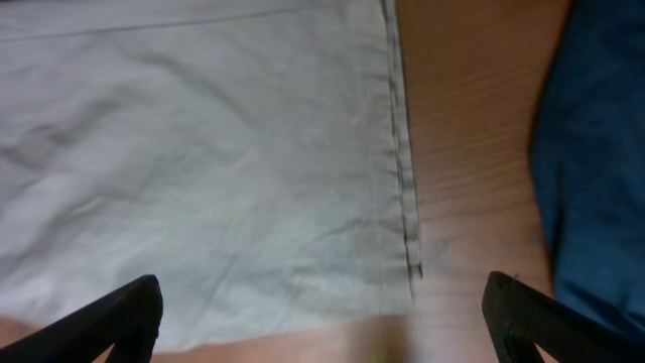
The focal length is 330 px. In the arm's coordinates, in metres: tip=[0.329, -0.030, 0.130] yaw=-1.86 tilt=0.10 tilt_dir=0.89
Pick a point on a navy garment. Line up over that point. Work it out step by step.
Navy garment: pixel (588, 157)
Going straight down, the gripper lands at: (339, 154)
Offset right in the image ≈ 0.146 m
Offset up in the image ≈ 0.009 m
Image right, in the arm's axes = (cos(yaw), sin(yaw)) = (cos(-1.86), sin(-1.86)) = (-0.285, -0.958)
Image up, in the arm's axes = (-sin(yaw), cos(yaw)) = (0.958, -0.285)
Move = offset right × image right + offset up × image up = 0.146 × (-0.285, -0.958) + 0.009 × (0.958, -0.285) = (-0.033, -0.142) m
New position = tip + move = (0.329, -0.030) + (-0.033, -0.142) = (0.296, -0.172) m
Distance to move = √((-0.033)² + (-0.142)²) = 0.146 m
Lined up to begin with (within 0.02 m)? 0.146 ≥ 0.02, so no
